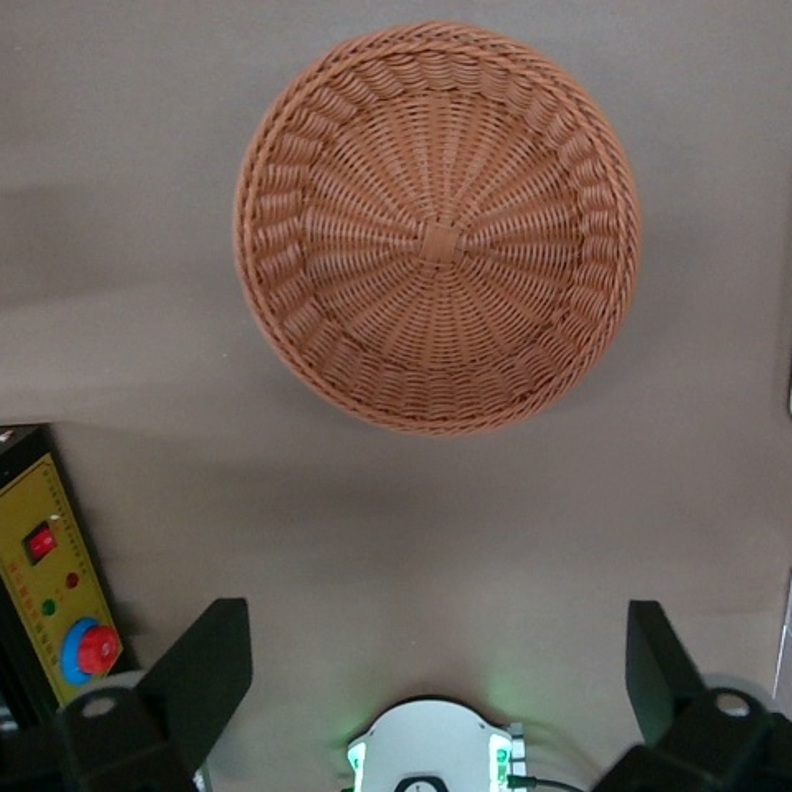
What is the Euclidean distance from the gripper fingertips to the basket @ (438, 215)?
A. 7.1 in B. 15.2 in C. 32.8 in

B. 15.2 in

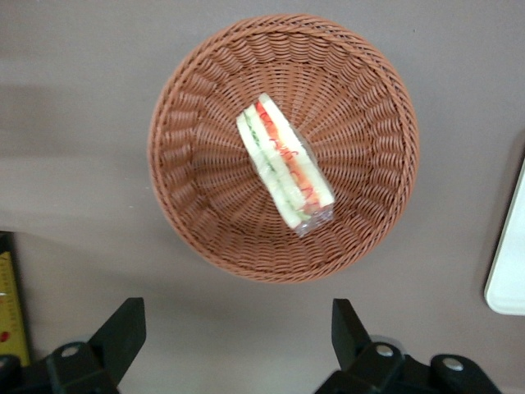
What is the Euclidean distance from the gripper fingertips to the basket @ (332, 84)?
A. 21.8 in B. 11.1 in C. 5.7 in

B. 11.1 in

